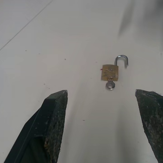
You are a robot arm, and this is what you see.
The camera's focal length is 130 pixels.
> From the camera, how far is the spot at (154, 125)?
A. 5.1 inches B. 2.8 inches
B
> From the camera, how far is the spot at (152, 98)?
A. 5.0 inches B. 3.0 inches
B
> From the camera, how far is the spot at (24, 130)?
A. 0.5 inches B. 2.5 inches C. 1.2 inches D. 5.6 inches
B
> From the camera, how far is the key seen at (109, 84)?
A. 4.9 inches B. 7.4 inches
B
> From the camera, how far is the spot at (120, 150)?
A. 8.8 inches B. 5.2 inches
B
